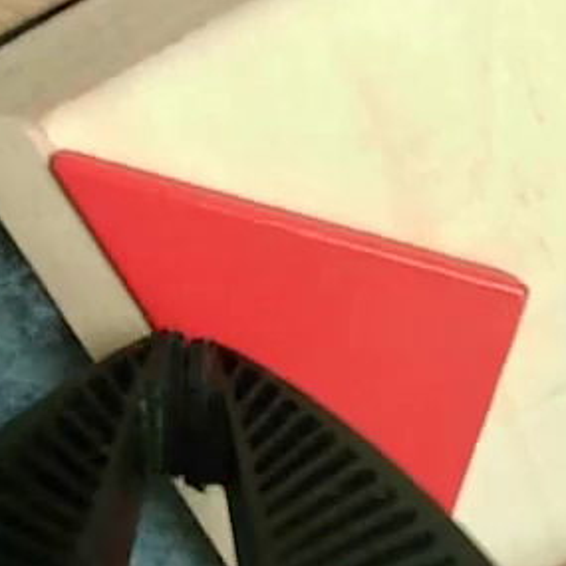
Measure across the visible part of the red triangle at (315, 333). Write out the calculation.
Physical size: about 6.0 cm
Edges: (112, 261), (492, 396)
Size in pixels = sqrt((492 - 112)^2 + (396 - 261)^2) = 403 px
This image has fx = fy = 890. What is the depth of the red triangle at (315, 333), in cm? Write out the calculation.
Depth = focal length * physical size / size in pixels = 890 * 6.0 / 403 = 13.3 cm
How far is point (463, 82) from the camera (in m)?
0.127
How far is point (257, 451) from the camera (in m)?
0.102
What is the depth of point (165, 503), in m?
0.141
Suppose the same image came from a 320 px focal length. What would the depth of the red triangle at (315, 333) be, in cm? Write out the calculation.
Depth = focal length * physical size / size in pixels = 320 * 6.0 / 403 = 4.8 cm
